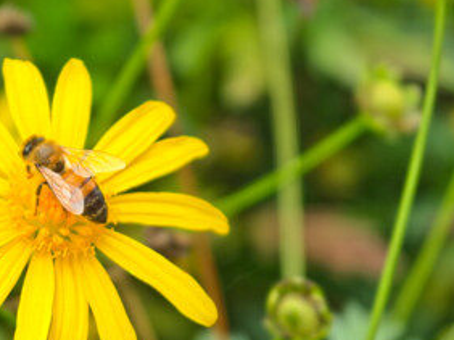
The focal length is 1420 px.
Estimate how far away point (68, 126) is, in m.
0.184
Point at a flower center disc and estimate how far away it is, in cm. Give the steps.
Position in the image: (49, 219)
Opposite edges: (10, 186), (90, 252)
Apparent size = sqrt((90 - 10)^2 + (252 - 186)^2) = 104 px
Actual size: about 1.3 cm
Distance from the camera = focal length * actual size / apparent size = 1420 * 1.3 / 104 = 17.8 cm
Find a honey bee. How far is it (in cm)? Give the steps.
Position in the image: (71, 174)
Opposite edges: (26, 140), (105, 200)
Apparent size = sqrt((105 - 26)^2 + (200 - 140)^2) = 99 px
Actual size: about 1.3 cm
Distance from the camera = focal length * actual size / apparent size = 1420 * 1.3 / 99 = 18.6 cm
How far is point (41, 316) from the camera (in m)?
0.172
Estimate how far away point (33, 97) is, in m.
0.183
